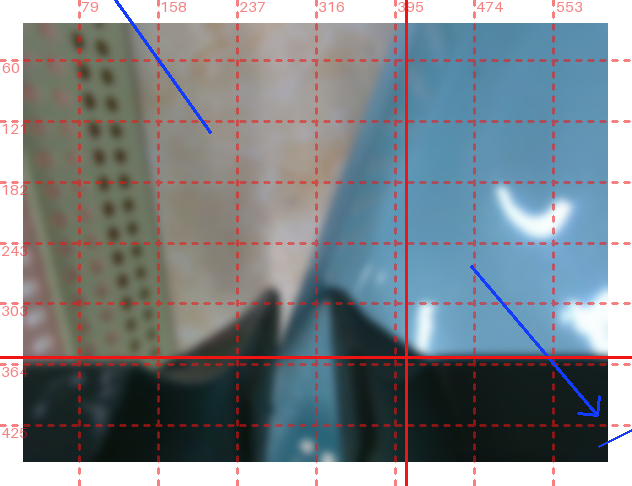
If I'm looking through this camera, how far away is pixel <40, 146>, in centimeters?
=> 16.5 cm
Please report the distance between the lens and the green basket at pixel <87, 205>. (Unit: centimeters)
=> 19.1 cm
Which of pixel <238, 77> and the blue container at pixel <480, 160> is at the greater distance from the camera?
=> pixel <238, 77>
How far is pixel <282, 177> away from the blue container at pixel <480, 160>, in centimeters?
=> 10.5 cm
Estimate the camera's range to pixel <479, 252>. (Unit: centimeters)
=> 18.2 cm
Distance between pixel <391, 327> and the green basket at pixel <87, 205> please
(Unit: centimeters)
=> 18.2 cm
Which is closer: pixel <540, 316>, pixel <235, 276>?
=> pixel <540, 316>
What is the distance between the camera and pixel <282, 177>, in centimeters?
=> 20.8 cm
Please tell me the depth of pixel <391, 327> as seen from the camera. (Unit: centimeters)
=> 20.9 cm
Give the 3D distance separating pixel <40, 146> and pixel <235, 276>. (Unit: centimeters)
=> 12.3 cm
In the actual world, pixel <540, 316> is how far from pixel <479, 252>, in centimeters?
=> 4.5 cm
